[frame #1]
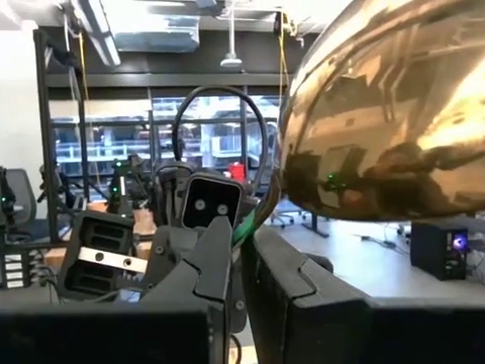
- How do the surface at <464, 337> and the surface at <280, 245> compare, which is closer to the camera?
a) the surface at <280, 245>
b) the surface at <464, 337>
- b
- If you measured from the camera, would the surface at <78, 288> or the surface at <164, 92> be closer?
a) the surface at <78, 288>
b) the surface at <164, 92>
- a
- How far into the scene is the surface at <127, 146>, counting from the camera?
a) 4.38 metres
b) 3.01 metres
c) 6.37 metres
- a
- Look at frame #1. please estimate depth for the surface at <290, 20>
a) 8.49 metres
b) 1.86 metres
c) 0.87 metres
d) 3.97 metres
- d
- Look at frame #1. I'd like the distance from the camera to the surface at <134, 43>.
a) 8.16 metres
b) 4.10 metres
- b
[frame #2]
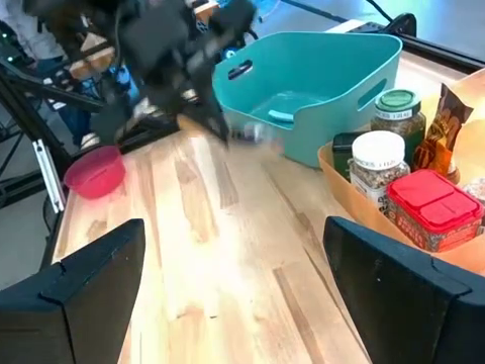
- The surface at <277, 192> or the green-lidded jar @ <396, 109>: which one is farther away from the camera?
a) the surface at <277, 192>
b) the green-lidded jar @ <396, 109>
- a
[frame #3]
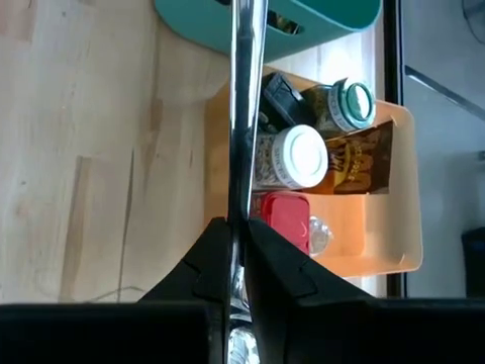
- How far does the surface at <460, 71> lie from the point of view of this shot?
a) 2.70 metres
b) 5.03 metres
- a
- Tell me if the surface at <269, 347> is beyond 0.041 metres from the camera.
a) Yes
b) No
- a
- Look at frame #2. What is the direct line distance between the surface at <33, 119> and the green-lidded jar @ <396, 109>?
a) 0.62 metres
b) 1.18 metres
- a
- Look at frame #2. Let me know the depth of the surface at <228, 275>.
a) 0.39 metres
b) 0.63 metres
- a
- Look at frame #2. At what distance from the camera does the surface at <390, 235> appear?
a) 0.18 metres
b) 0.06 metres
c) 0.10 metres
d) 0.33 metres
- d
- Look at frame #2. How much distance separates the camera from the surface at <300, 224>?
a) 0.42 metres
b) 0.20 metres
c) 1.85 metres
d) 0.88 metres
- a
